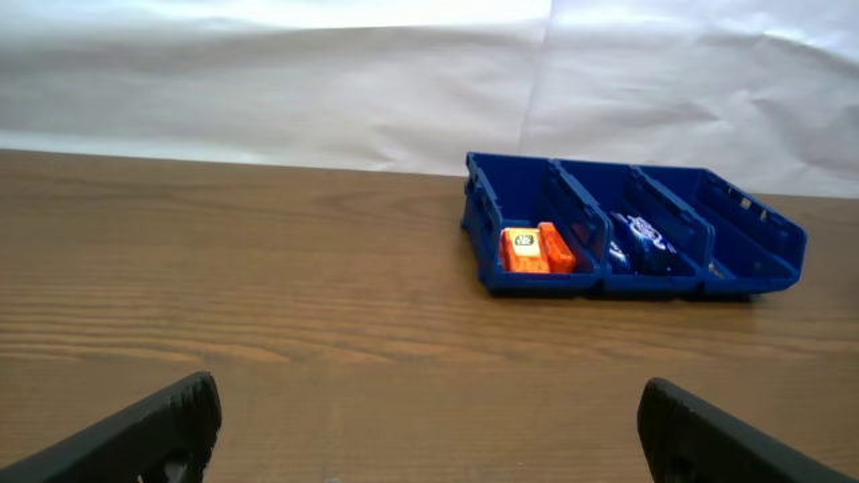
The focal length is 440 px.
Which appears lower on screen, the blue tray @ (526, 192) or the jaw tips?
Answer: The jaw tips
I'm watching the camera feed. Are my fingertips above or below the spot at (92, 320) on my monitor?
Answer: Below
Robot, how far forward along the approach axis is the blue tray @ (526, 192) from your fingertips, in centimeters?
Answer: 41.3cm
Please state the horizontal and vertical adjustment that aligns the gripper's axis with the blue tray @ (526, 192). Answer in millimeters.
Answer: Right 97mm and down 100mm
